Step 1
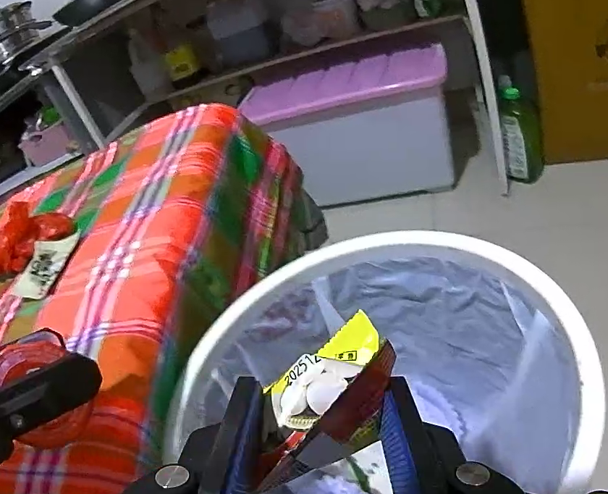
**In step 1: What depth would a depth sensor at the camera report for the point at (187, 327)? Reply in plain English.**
The point at (187, 327) has a depth from the camera of 0.291 m.

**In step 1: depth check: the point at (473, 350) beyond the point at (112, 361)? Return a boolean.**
true

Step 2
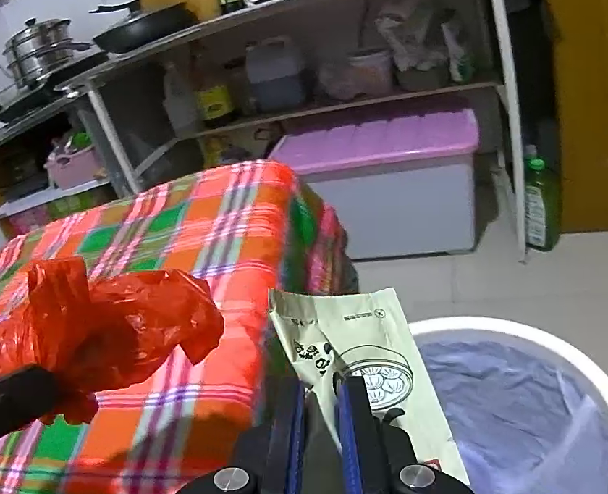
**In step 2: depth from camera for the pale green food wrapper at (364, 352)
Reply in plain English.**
Looking through the camera, the pale green food wrapper at (364, 352) is about 0.142 m away.

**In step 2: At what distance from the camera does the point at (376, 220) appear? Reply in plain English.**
The z-distance from the camera to the point at (376, 220) is 1.121 m.

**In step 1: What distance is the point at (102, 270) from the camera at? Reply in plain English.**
Measured from the camera, the point at (102, 270) is 0.319 m away.

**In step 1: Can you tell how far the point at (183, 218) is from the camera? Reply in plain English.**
Relative to the camera, the point at (183, 218) sits at a depth of 0.348 m.

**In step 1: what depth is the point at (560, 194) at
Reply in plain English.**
Seen from the camera, the point at (560, 194) lies at a depth of 0.936 m.

